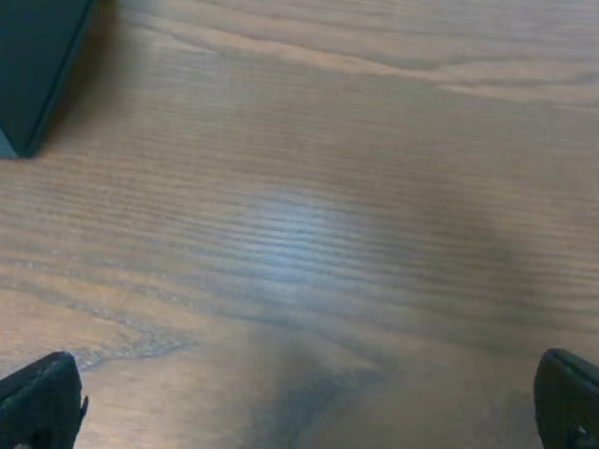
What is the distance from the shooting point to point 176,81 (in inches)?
10.82

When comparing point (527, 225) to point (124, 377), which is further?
point (527, 225)

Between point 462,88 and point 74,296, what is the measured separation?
0.818 ft

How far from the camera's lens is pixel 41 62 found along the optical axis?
9.47 inches

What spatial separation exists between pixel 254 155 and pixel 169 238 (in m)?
0.065

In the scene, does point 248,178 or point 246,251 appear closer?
point 246,251

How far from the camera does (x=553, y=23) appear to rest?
0.341 m

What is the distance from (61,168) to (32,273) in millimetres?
58

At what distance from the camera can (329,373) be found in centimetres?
19.5

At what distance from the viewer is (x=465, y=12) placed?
1.110ft

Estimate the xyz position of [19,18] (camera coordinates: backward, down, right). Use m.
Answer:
(-0.216, -0.097, -0.131)

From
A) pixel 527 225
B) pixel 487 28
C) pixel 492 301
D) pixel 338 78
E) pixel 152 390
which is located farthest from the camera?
pixel 487 28

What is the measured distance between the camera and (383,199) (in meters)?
0.243

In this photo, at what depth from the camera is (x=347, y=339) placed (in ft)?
0.666

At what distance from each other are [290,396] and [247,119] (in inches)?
5.95

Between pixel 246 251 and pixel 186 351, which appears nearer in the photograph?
pixel 186 351

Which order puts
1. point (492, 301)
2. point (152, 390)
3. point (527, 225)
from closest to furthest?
point (152, 390) → point (492, 301) → point (527, 225)

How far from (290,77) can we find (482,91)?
0.122m

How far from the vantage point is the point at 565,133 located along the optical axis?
0.923 feet

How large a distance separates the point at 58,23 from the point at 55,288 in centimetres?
15.0

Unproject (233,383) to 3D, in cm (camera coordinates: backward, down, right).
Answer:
(-18.9, 6.4, -2.7)

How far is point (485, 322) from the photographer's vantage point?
0.698 feet

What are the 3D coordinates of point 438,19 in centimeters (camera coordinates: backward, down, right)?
(-33.0, -14.6, 9.9)
